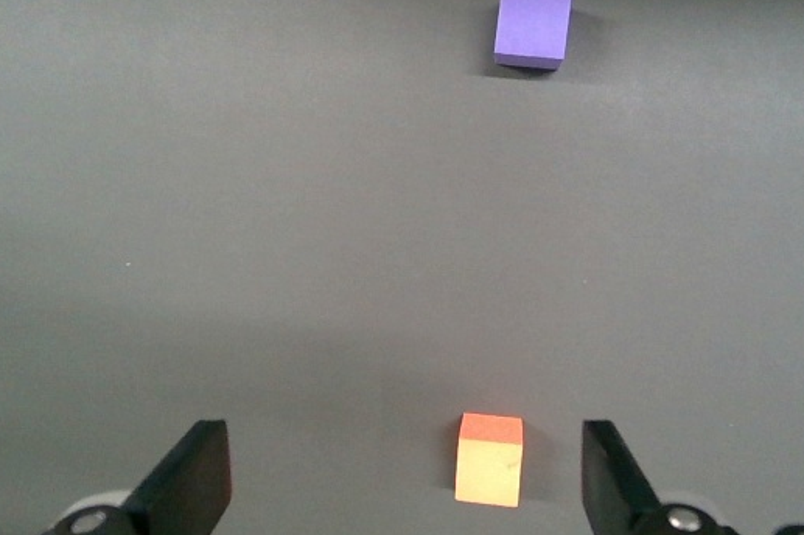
[request] Which side edge, left or right, could the purple block at (534,13) reach with the shorter sideways trip?
[reply] right
[request] Poking the purple block at (534,13) so it moves away from the image's vertical centre line: left or right side?
[reply] left
